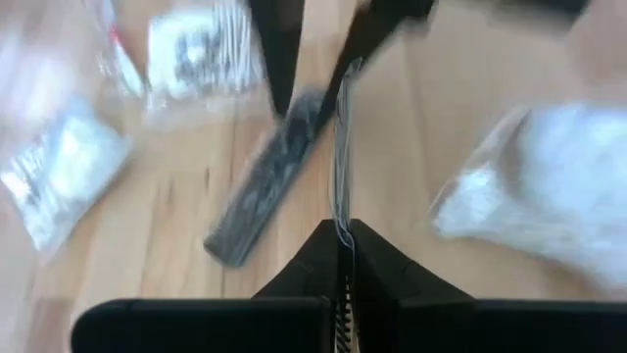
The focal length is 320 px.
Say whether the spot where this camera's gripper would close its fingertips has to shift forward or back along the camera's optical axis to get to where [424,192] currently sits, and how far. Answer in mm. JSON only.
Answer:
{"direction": "forward", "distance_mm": 67}

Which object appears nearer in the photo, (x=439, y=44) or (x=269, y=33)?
(x=269, y=33)

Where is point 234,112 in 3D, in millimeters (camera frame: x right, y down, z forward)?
(-58, -48, 229)

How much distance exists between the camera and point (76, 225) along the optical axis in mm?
220

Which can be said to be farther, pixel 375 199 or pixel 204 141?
pixel 204 141

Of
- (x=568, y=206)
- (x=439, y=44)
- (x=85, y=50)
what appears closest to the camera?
(x=568, y=206)

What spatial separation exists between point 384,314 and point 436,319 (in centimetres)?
2.2

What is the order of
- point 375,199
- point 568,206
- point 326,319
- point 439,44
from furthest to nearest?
point 439,44 > point 375,199 > point 568,206 > point 326,319

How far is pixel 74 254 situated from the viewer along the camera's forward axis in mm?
211

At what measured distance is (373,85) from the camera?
212 mm

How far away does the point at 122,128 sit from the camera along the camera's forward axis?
0.25m

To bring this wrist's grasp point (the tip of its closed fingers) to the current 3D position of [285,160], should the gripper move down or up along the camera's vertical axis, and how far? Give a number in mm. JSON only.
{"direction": "up", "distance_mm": 31}

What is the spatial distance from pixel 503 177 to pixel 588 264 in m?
0.05

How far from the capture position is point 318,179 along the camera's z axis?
0.19 meters

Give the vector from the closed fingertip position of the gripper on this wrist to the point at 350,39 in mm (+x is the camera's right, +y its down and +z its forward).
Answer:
(5, -79, 25)

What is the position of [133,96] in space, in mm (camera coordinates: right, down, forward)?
(-149, -68, 257)

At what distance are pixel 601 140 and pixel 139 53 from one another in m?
0.33

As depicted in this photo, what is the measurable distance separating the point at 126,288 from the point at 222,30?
0.20m

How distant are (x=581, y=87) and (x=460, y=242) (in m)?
0.12

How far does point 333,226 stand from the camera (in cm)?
9.8

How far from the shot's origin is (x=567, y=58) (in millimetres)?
190

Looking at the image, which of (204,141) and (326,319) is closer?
(326,319)

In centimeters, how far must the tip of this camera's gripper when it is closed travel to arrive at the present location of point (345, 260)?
2.0

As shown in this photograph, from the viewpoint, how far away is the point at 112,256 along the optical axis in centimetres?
20.5

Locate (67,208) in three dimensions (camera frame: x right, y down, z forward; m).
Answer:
(-0.168, 0.019, 0.212)

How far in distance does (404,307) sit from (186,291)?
16.4 cm

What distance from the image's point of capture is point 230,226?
0.19m
